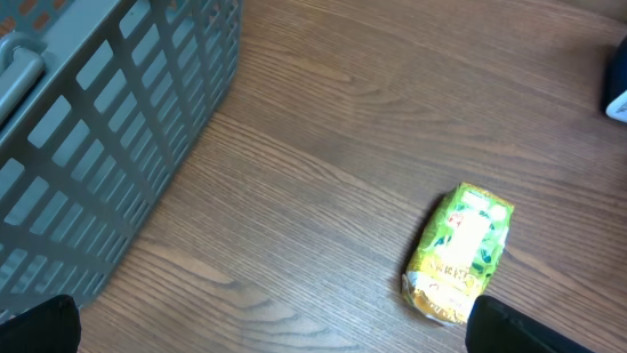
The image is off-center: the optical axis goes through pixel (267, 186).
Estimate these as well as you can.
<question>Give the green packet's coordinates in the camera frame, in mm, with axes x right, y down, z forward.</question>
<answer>(175, 72, 346)</answer>
